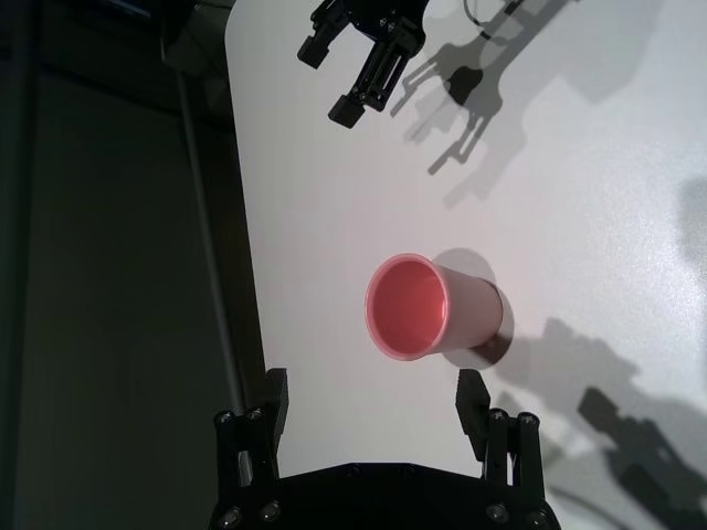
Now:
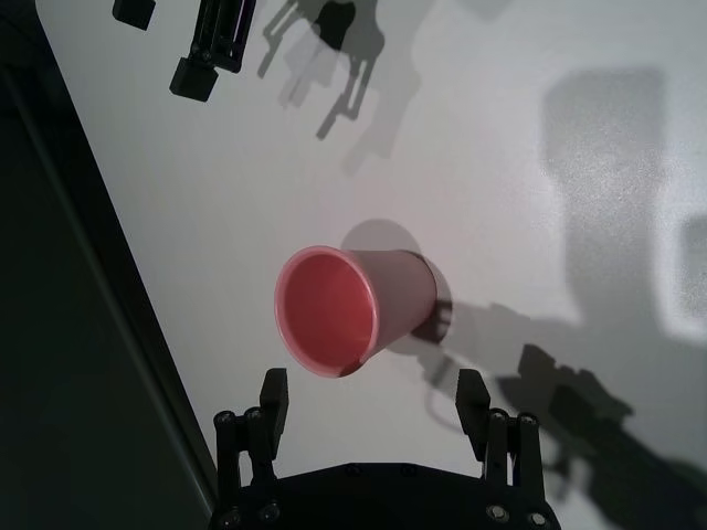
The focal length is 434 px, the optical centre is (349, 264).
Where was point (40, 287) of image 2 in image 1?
[161, 256]
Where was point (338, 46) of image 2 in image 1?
[462, 102]
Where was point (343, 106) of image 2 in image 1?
[455, 151]
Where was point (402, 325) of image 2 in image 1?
[463, 339]
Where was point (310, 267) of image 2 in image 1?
[401, 272]
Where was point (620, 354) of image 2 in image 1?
[657, 406]
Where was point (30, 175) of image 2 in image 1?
[176, 162]
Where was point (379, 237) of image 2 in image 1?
[462, 264]
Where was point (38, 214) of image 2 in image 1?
[174, 196]
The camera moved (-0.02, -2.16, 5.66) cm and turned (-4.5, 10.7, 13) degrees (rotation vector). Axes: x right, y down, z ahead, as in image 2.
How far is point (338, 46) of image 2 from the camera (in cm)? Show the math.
Same point in image 1: (462, 102)
Lens distortion: small
With the camera's turn undone = (462, 102) rotated by (4.5, -10.7, -13) degrees = (338, 54)
Parallax in y = 54 − 46 = 8 px, too small to triangulate
Depth ≈ 30.4 cm
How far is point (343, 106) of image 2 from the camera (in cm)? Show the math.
Same point in image 1: (455, 151)
Lens distortion: small
With the camera's turn undone = (455, 151) rotated by (4.5, -10.7, -13) degrees = (342, 105)
Parallax in x = 342 − 343 = -1 px, too small to triangulate
Depth ≈ 30.6 cm
